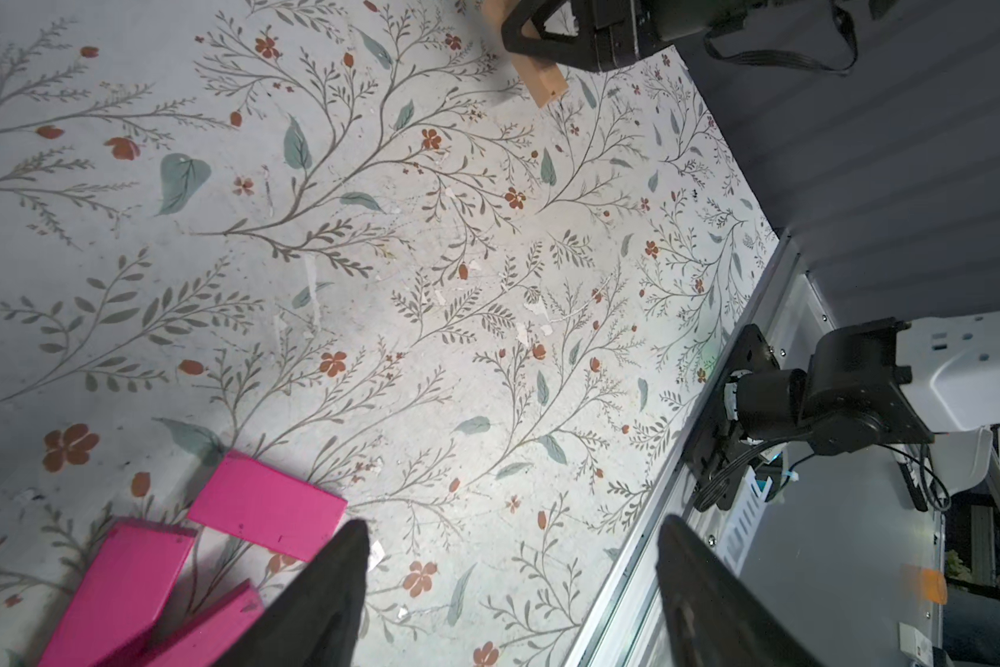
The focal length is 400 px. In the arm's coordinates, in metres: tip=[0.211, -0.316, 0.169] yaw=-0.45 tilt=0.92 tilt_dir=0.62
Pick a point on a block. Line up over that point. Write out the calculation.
Block: at (252, 502)
Spot straight below the gripper: (364, 486)
Offset right in the picture ≈ -0.051 m
Offset up in the picture ≈ -0.002 m
Picture right, in the arm's axes = (cos(yaw), sin(yaw)) = (cos(-0.45), sin(-0.45)) = (0.900, -0.435)
Picture up, in the arm's axes = (-sin(yaw), cos(yaw)) = (0.435, 0.900)
Move = offset right · picture right + offset up · picture up = -0.051 · (0.900, -0.435) + (-0.002) · (0.435, 0.900) = (-0.047, 0.020) m
Goal = tip + move = (0.211, -0.316) + (-0.047, 0.020) = (0.164, -0.296) m
Distance to move = √((-0.047)² + 0.020²) = 0.051 m
Lined up before moving (within 0.02 m)? 0.051 ≥ 0.02, so no
